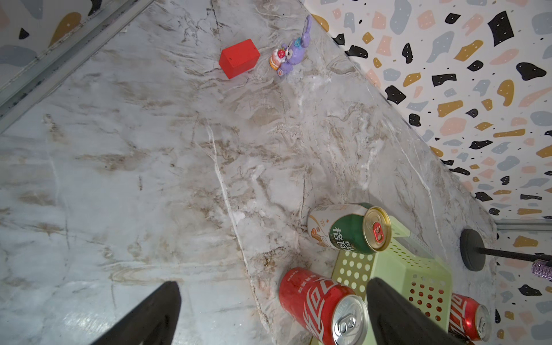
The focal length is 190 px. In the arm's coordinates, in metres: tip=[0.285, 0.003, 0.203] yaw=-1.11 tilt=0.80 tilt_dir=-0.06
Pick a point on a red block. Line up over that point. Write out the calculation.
Red block: at (240, 55)
Going straight down, the gripper lands at: (208, 248)
Gap right in the picture ≈ 0.025 m
Gap up in the picture ≈ 0.262 m
Picture right, in the arm's axes = (cos(yaw), sin(yaw)) = (cos(-1.11), sin(-1.11)) = (0.445, -0.896)
Picture up, in the arm's axes = (-sin(yaw), cos(yaw)) = (0.896, 0.445)
Move = gap right × picture right + gap up × picture up = 0.025 × (0.445, -0.896) + 0.262 × (0.896, 0.445) = (0.246, 0.094) m
Target = tip + move = (0.285, 0.003) + (0.246, 0.094) = (0.531, 0.097) m
Length of the move = √(0.246² + 0.094²) = 0.263 m
Lined up already (within 0.02 m)? 0.263 ≥ 0.02, so no
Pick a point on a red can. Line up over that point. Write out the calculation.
Red can: at (323, 303)
Going straight down, the gripper lands at: (208, 248)
Gap right in the picture ≈ 0.107 m
Gap up in the picture ≈ -0.051 m
Picture right, in the arm's axes = (cos(yaw), sin(yaw)) = (cos(-1.11), sin(-1.11)) = (0.445, -0.896)
Picture up, in the arm's axes = (-sin(yaw), cos(yaw)) = (0.896, 0.445)
Move = gap right × picture right + gap up × picture up = 0.107 × (0.445, -0.896) + (-0.051) × (0.896, 0.445) = (0.002, -0.119) m
Target = tip + move = (0.285, 0.003) + (0.002, -0.119) = (0.287, -0.116) m
Length of the move = √(0.002² + (-0.119)²) = 0.119 m
Lined up already (within 0.02 m)? 0.119 ≥ 0.02, so no
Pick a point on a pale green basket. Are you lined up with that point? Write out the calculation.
Pale green basket: at (418, 274)
Going straight down, the gripper lands at: (208, 248)
Gap right in the picture ≈ 0.401 m
Gap up in the picture ≈ -0.067 m
Picture right, in the arm's axes = (cos(yaw), sin(yaw)) = (cos(-1.11), sin(-1.11)) = (0.445, -0.896)
Picture up, in the arm's axes = (-sin(yaw), cos(yaw)) = (0.896, 0.445)
Move = gap right × picture right + gap up × picture up = 0.401 × (0.445, -0.896) + (-0.067) × (0.896, 0.445) = (0.118, -0.389) m
Target = tip + move = (0.285, 0.003) + (0.118, -0.389) = (0.403, -0.386) m
Length of the move = √(0.118² + (-0.389)²) = 0.407 m
Lined up (within 0.02 m)? 0.407 ≥ 0.02, so no
